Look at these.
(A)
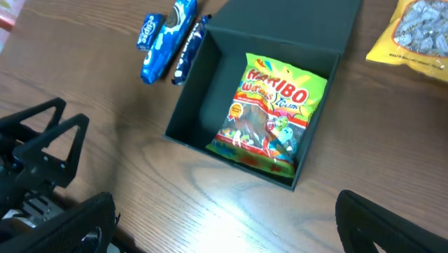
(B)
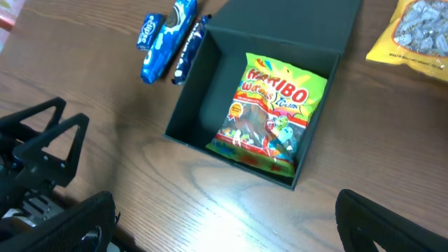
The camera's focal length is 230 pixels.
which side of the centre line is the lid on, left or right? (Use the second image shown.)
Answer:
Right
